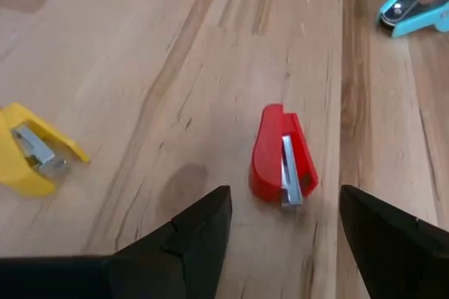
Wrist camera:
Sideways, where's the yellow stapler at (30,149) compared to the fingertips? Answer in inches. Use a full sentence.
I need to move sideways to line up with the yellow stapler at (30,149), and the move is 3.9 inches to the left.

how should the end effector move to reach the red stapler at (281,167), relative to itself
Answer in inches. Use a full sentence.
Expressed in the hand's own frame, the displacement to the red stapler at (281,167) is 0.1 inches to the left, 0.5 inches up and 0.1 inches back.

Up-down offset from the TCP line to the yellow stapler at (30,149), per the wrist camera? Answer in inches. Use a full sentence.
In tool coordinates, the vertical delta from the gripper's pointing axis to the yellow stapler at (30,149) is 0.8 inches up.

